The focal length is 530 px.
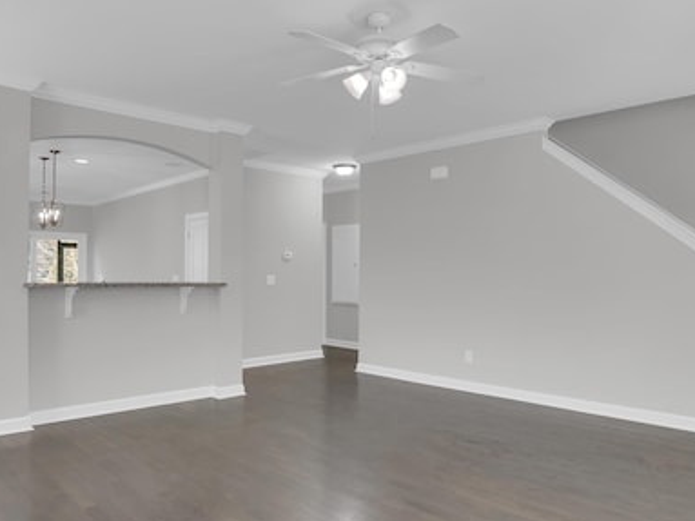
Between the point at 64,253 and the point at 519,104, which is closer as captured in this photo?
the point at 519,104

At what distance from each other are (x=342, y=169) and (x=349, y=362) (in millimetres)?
2696

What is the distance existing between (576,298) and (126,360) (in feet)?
14.0

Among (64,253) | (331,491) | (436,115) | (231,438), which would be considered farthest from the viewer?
(64,253)

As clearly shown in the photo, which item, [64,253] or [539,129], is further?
[64,253]

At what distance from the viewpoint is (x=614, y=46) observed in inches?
138

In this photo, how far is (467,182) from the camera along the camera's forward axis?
5.77m

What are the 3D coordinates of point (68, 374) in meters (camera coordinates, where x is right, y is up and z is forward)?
(-2.42, -1.00, 4.68)

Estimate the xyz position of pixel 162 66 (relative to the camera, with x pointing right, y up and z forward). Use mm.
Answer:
(-1355, 1421, 4024)

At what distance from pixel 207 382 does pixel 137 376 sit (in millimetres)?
716

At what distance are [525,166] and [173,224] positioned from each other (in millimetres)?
5468

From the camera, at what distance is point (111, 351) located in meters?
4.94

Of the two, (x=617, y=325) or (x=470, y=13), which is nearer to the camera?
(x=470, y=13)

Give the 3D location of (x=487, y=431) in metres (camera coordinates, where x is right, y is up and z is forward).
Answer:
(1.14, -1.40, 4.25)

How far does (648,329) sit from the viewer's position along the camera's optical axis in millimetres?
4446

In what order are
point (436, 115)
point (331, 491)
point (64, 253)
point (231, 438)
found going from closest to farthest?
point (331, 491) → point (231, 438) → point (436, 115) → point (64, 253)

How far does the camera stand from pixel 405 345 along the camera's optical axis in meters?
6.29

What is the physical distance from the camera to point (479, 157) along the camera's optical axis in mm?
5662

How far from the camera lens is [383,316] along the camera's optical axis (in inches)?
258

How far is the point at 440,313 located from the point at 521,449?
2.30m

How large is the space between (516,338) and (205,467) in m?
3.25

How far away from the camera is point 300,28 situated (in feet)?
10.9

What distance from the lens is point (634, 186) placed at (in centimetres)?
589
